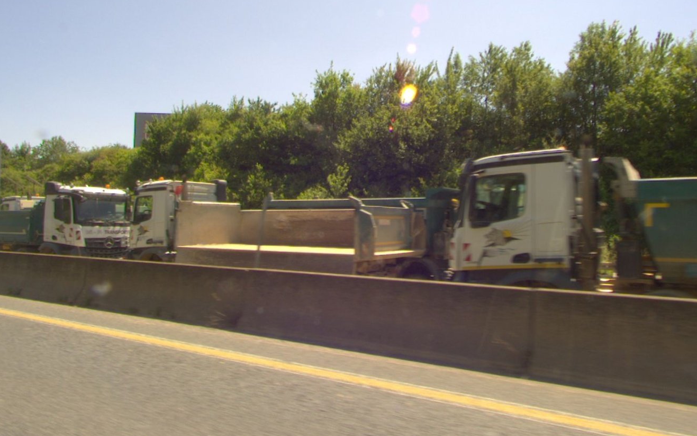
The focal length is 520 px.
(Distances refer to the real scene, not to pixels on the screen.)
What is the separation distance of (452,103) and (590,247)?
29.9m

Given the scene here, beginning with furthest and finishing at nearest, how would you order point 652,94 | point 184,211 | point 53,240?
point 652,94 → point 53,240 → point 184,211

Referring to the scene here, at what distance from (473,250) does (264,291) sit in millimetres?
3492

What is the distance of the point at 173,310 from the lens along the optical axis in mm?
8099

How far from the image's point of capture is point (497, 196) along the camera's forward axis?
8049 mm

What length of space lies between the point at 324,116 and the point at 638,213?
34.5 metres

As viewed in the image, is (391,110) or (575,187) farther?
(391,110)

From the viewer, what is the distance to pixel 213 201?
638 inches

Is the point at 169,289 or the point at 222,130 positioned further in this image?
the point at 222,130

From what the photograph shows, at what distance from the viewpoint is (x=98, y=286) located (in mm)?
9388

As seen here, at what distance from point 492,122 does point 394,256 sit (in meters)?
27.0

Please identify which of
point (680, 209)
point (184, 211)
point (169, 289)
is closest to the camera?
point (680, 209)

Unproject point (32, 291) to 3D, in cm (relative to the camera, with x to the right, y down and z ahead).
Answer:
(-621, 137, 1039)

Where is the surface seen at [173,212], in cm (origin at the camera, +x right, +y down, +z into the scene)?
(-498, -14, 1495)

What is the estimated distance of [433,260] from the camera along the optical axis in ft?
45.3

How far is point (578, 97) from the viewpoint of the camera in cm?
3218

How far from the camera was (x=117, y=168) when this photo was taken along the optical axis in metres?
62.3

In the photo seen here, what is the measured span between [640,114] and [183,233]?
24336mm

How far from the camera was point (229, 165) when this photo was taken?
151 ft

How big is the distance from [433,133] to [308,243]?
22.7m

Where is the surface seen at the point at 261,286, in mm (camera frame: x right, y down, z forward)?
(-1215, 921, 7300)

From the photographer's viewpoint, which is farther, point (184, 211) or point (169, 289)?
point (184, 211)

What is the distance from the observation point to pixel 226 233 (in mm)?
15792
